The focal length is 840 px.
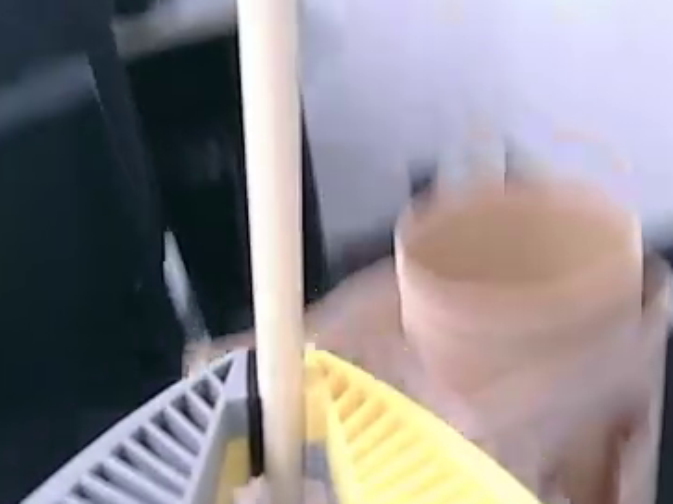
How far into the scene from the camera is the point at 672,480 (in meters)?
0.43

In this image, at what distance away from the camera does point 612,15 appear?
0.80 meters

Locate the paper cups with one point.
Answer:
[514,271]

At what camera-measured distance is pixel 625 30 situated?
80.1cm

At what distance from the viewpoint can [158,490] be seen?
93 millimetres

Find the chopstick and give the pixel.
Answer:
(266, 123)

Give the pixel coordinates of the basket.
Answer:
[622,417]

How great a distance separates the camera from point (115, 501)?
0.09m

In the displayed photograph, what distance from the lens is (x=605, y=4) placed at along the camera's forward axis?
800mm
